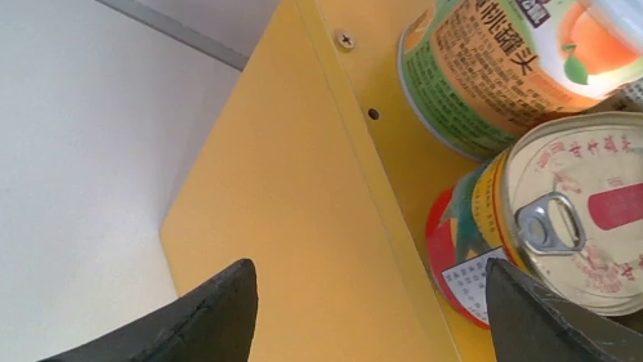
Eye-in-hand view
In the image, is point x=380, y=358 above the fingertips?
No
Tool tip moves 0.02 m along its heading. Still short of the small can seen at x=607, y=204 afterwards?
Yes
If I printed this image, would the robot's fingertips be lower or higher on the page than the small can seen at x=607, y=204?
Lower
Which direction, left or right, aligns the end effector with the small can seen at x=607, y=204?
right
